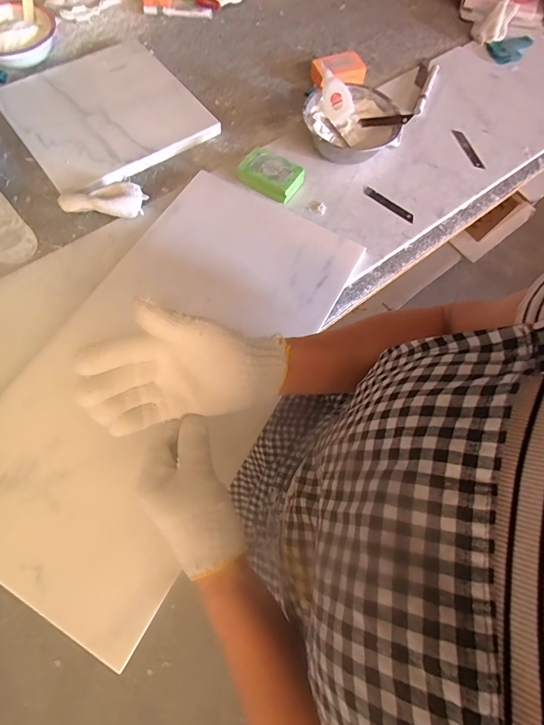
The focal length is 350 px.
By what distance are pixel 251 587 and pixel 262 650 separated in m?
0.040

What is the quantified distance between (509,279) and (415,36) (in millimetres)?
1127

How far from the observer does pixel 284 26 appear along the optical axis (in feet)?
2.599

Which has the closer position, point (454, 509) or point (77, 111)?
point (454, 509)

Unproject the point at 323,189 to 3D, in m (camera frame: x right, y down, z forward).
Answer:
(0.083, -0.287, 0.592)

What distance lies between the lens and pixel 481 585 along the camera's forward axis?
150mm

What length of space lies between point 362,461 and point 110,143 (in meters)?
0.671

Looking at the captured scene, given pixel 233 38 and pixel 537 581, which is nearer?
pixel 537 581

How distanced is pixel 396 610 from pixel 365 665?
0.089ft

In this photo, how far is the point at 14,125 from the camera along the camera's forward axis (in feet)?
1.968

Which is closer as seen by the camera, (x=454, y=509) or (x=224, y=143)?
(x=454, y=509)

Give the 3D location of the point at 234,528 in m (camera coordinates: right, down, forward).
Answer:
(-0.031, 0.134, 0.279)

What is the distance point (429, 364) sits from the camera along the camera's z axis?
213 mm

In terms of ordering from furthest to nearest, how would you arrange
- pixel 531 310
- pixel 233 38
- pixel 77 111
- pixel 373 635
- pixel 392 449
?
pixel 233 38, pixel 77 111, pixel 531 310, pixel 392 449, pixel 373 635

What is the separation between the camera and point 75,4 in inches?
28.77

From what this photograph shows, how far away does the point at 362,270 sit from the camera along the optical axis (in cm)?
55.0

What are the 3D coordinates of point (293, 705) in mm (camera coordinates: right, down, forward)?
(14, 240, 241)

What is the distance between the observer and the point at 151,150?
59.8 cm

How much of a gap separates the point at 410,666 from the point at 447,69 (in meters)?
0.978

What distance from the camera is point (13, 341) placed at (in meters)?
0.459

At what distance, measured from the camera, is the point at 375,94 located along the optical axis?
2.070 feet

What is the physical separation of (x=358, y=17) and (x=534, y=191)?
2.476 feet

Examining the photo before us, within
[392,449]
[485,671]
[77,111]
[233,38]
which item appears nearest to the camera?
[485,671]
